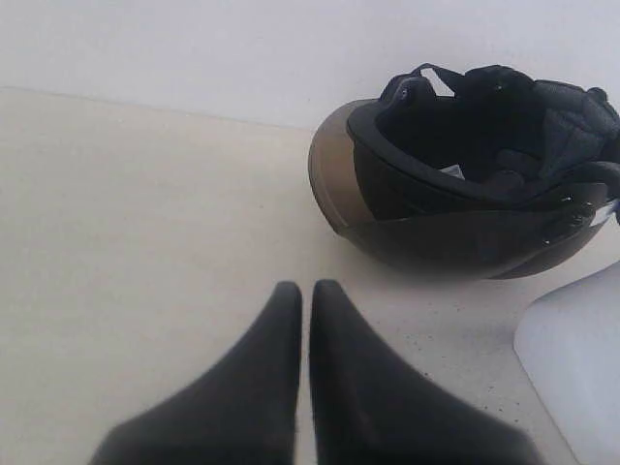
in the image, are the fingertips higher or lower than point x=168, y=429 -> In the image, the fingertips appear higher than point x=168, y=429.
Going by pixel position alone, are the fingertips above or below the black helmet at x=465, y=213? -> The fingertips appear below the black helmet at x=465, y=213 in the camera image.
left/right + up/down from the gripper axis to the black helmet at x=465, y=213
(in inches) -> Shift 3.9 in to the right and 1.4 in down.
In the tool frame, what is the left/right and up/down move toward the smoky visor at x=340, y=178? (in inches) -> To line the gripper up with the smoky visor at x=340, y=178 in its own frame, it should move 0.9 in to the right and 1.3 in down.
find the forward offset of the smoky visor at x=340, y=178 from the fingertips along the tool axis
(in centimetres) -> Roughly 24.9 cm.
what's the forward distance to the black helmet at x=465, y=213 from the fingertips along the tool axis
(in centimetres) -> 18.4 cm along the approach axis.
